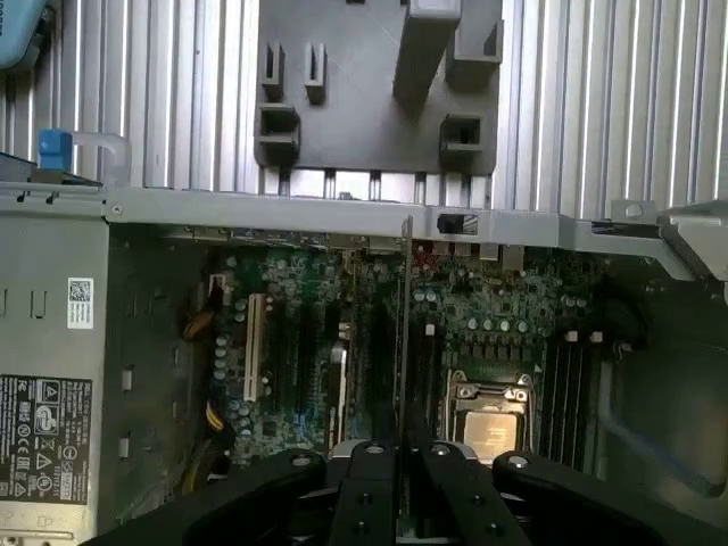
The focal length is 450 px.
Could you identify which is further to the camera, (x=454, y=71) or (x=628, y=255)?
(x=454, y=71)

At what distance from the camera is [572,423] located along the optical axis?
1.221 feet

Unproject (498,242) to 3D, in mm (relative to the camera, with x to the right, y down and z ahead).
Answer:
(67, -17, 220)

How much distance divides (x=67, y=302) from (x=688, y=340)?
1.167 feet

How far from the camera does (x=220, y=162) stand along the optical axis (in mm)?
385

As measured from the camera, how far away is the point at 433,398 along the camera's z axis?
369 mm

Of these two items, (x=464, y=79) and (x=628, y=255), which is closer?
(x=628, y=255)

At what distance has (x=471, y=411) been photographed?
0.37 m

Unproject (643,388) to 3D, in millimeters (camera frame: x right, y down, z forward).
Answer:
(204, 80, 323)

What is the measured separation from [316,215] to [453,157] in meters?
0.19

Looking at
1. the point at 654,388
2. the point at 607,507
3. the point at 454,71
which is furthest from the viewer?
the point at 454,71

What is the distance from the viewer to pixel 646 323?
320 mm

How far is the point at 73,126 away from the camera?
38.1cm

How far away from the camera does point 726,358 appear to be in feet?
0.80

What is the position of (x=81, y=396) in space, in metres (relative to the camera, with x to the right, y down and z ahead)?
(-0.142, 0.060, 0.223)

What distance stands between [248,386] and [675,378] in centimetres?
30.3

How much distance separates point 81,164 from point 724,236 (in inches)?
18.13

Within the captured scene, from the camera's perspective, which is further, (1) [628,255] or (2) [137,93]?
(2) [137,93]

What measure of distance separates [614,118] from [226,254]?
355mm

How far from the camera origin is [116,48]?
1.246ft

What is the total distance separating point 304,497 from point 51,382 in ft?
0.63

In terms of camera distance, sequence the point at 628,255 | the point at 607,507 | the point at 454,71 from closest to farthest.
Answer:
the point at 607,507 → the point at 628,255 → the point at 454,71

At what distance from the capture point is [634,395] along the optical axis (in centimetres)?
33.3
